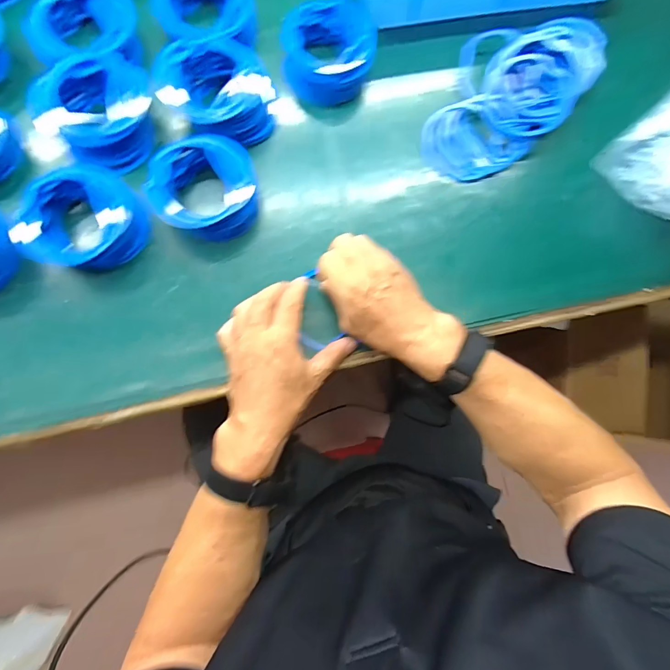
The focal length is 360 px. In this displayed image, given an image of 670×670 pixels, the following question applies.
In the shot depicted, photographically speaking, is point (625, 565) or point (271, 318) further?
point (271, 318)

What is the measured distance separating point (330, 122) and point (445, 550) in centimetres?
48.2

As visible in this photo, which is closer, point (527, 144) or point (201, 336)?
point (201, 336)

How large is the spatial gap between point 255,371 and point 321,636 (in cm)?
20.0

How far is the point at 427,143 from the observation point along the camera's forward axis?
437 millimetres

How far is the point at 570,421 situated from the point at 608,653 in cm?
16.7

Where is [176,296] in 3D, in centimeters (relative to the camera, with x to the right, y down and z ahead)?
(-16.7, -4.0, 39.4)

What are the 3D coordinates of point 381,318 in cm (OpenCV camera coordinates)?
(4.4, -1.5, 33.6)

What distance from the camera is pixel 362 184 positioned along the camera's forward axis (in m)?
0.433

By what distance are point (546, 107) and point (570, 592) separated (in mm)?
497

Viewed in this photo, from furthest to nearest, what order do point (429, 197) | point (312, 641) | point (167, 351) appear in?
point (429, 197) > point (167, 351) > point (312, 641)

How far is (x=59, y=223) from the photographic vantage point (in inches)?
15.47

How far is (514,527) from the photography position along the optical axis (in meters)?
0.663

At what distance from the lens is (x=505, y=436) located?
328 mm

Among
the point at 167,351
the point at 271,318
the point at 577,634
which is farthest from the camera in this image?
the point at 167,351

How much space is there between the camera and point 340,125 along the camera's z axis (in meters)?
0.443

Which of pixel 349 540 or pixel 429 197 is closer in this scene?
pixel 349 540

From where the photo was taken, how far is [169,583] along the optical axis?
1.017ft

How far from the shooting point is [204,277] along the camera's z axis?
405 mm

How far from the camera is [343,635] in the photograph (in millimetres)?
217

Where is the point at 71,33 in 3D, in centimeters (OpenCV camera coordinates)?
(-29.5, -33.8, 43.6)

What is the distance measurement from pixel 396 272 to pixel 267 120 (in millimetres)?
245

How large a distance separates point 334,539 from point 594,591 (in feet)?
0.741
